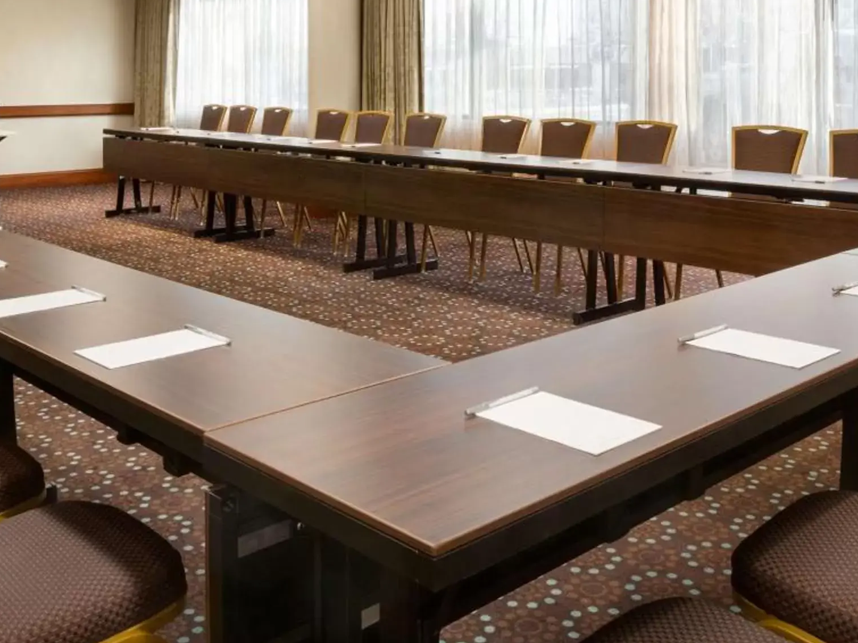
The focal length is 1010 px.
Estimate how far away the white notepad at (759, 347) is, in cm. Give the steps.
Opposite edges: (682, 342), (838, 351)
Real size ≈ 27.0 cm
Apparent size = sqrt((838 - 682)^2 + (351 - 342)^2) = 156 px
Distance from the camera = focal length * real size / apparent size = 1010 * 27.0 / 156 = 174.8 cm
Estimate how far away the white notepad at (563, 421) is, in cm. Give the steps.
Opposite edges: (467, 412), (660, 427)
Real size ≈ 26.0 cm
Apparent size = sqrt((660 - 467)^2 + (427 - 412)^2) = 194 px
Distance from the camera = focal length * real size / apparent size = 1010 * 26.0 / 194 = 135.4 cm
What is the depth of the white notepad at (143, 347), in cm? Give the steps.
Opposite edges: (89, 360), (218, 334)
Real size ≈ 23.3 cm
Apparent size = sqrt((218 - 89)^2 + (360 - 334)^2) = 132 px
Distance from the camera = focal length * real size / apparent size = 1010 * 23.3 / 132 = 178.3 cm
